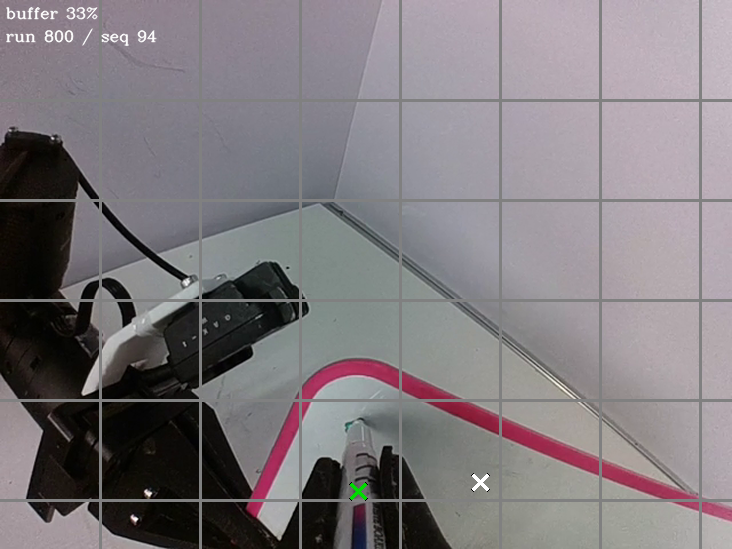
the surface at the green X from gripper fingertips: 0.02 meters
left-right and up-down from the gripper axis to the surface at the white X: 0.04 meters to the right, 0.04 meters down
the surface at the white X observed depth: 0.13 meters
